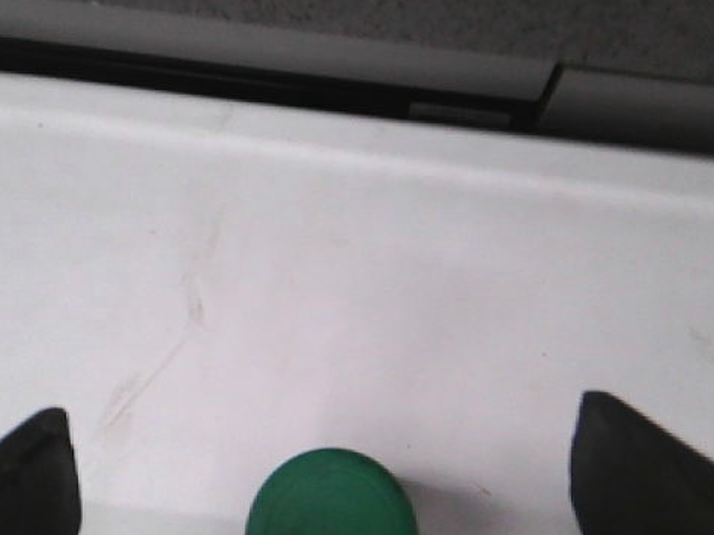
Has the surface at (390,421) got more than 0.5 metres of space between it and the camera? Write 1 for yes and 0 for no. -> 0
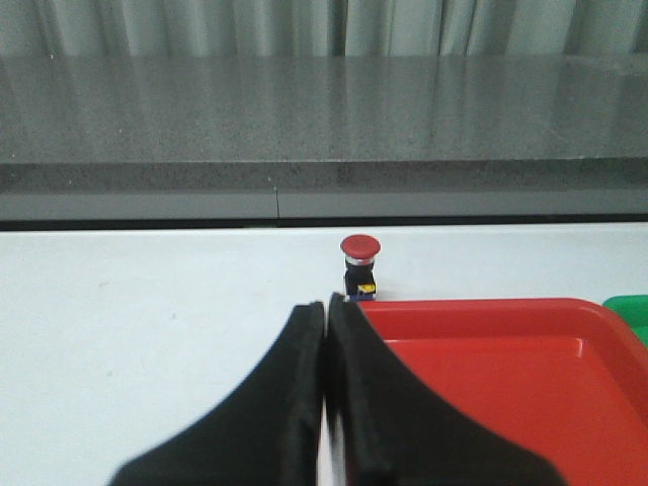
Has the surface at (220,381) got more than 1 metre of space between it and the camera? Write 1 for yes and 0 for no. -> 0
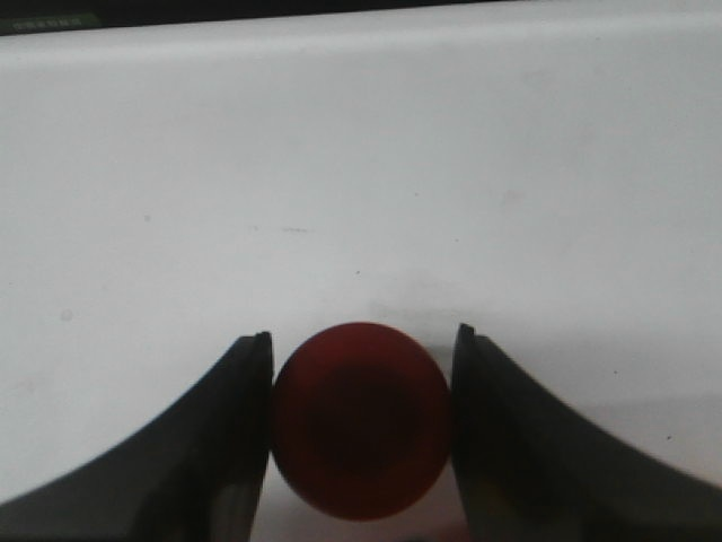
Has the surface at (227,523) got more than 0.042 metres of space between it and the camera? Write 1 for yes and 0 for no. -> 1
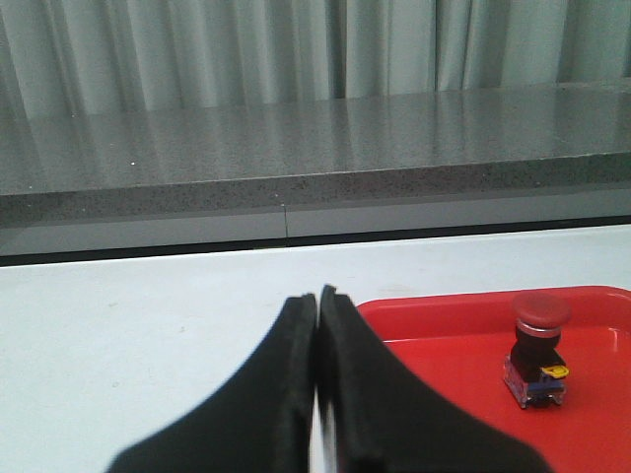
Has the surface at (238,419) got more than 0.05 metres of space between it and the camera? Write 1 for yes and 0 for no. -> 1
